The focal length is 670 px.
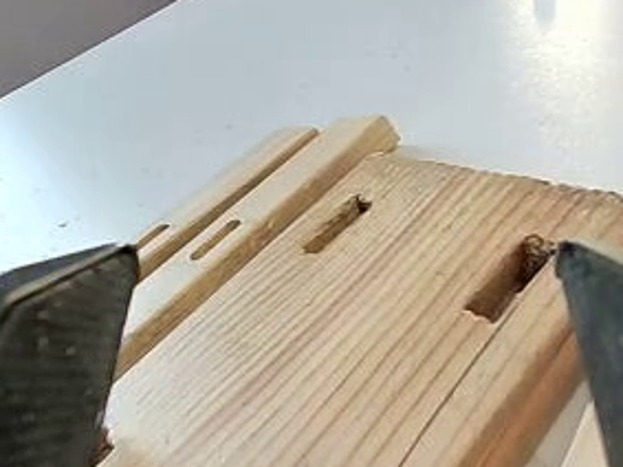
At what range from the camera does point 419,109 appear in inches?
14.75

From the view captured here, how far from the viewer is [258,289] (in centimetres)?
26.0

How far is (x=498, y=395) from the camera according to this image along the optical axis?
175 mm

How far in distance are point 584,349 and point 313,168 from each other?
0.227 m

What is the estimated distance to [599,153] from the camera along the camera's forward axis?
0.275 metres

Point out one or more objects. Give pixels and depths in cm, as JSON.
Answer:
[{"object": "seat board", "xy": [337, 379], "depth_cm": 20.5}]

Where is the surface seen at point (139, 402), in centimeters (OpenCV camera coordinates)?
(-5.8, 5.7, 23.4)

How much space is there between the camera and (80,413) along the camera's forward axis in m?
0.089

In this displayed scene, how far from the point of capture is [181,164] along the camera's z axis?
44.6cm

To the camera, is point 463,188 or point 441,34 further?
point 441,34

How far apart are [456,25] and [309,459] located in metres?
0.345

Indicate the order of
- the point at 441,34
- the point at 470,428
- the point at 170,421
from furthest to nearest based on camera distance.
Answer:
the point at 441,34 > the point at 170,421 > the point at 470,428

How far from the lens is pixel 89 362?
92 millimetres

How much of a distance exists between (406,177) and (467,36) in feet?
0.617

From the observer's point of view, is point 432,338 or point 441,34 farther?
point 441,34

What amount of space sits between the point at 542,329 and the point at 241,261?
140 mm

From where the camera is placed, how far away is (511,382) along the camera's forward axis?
0.176 metres

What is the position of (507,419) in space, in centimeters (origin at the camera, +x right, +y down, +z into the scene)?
(5.2, 4.9, 17.3)
